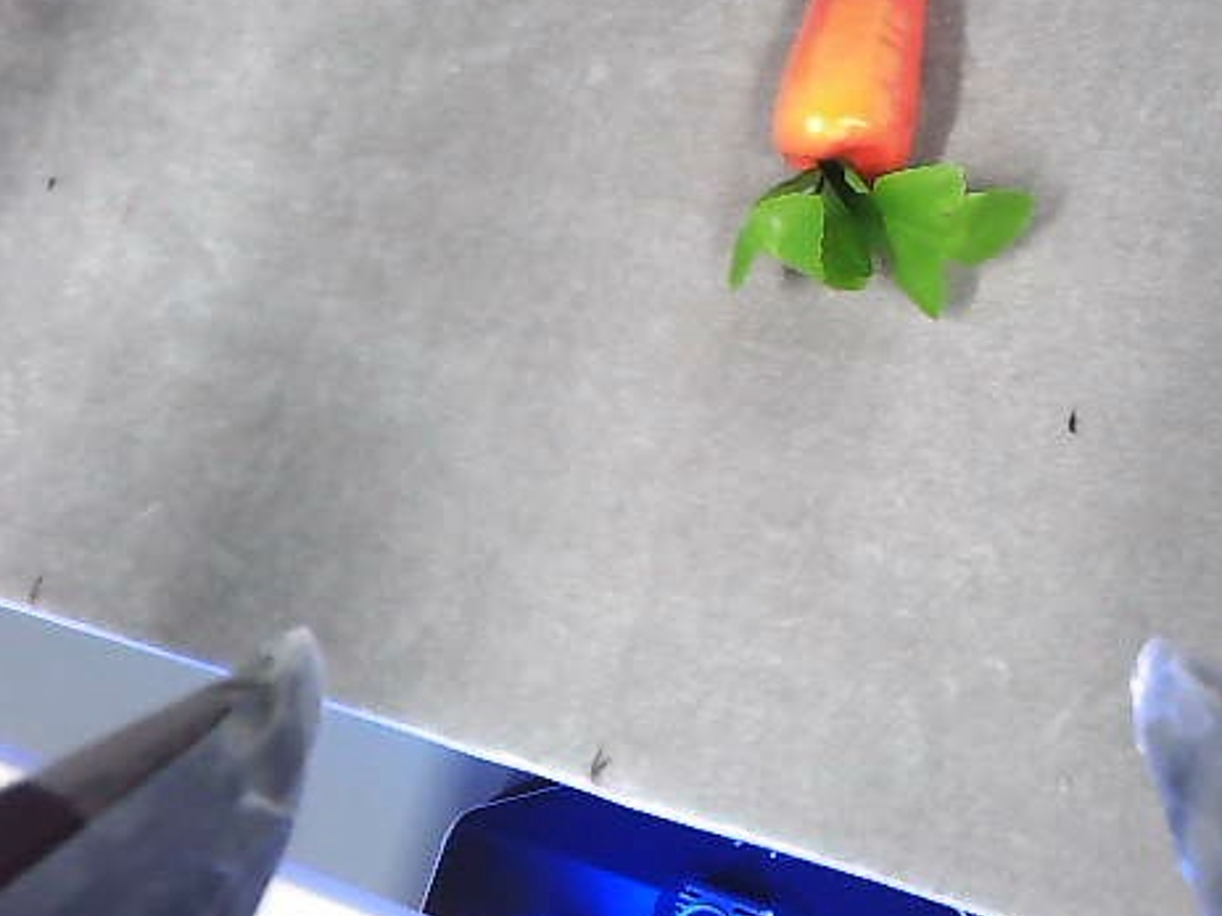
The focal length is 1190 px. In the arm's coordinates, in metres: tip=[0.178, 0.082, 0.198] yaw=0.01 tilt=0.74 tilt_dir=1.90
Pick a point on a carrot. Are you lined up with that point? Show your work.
Carrot: pixel (869, 1)
Where the gripper would land if lowered straight down: (935, 770)
Error right in the image ≈ -0.004 m
Error up in the image ≈ 0.206 m
Image right, in the arm's axes = (cos(yaw), sin(yaw)) = (cos(0.01), sin(0.01)) = (1.000, 0.010)
Image up, in the arm's axes = (-sin(yaw), cos(yaw)) = (-0.010, 1.000)
Move = error right × image right + error up × image up = -0.004 × (1.000, 0.010) + 0.206 × (-0.010, 1.000) = (-0.006, 0.206) m
New position = tip + move = (0.178, 0.082) + (-0.006, 0.206) = (0.172, 0.288) m
Distance to move = √((-0.006)² + 0.206²) = 0.206 m
Lined up (within 0.02 m)? 0.206 ≥ 0.02, so no
